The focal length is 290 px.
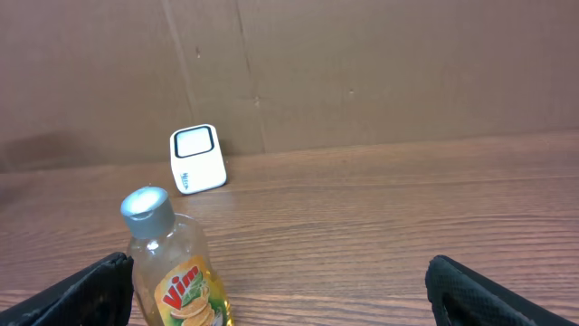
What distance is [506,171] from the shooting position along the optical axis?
17.75 inches

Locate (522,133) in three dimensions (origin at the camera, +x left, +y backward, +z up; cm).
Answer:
(-45.2, -55.7, 5.4)

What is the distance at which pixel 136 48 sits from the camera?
1.974ft

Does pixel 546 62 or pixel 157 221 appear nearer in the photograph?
pixel 157 221

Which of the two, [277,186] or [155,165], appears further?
[155,165]

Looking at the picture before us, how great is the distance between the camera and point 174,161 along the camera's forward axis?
0.520 metres

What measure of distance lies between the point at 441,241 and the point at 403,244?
0.042m

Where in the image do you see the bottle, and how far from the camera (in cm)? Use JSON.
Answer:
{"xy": [176, 271], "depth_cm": 20.9}

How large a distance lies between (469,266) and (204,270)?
0.267 meters

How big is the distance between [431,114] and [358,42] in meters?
0.200

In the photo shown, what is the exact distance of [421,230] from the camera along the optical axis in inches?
14.28

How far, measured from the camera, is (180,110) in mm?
649

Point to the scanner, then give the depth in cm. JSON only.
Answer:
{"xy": [196, 158], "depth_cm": 51.9}

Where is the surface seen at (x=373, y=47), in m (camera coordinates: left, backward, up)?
(-0.157, -0.532, 0.208)

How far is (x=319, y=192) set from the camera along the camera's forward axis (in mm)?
475

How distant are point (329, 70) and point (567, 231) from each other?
0.417 meters

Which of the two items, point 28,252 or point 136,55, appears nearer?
point 28,252

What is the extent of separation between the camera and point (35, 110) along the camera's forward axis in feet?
2.334

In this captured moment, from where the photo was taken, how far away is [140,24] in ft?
1.898
